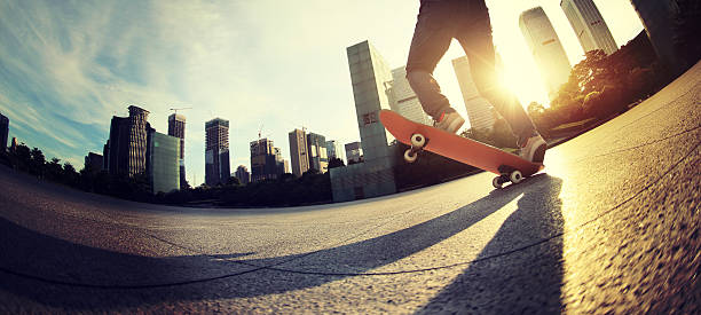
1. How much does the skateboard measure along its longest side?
Approx. 2.5 feet.
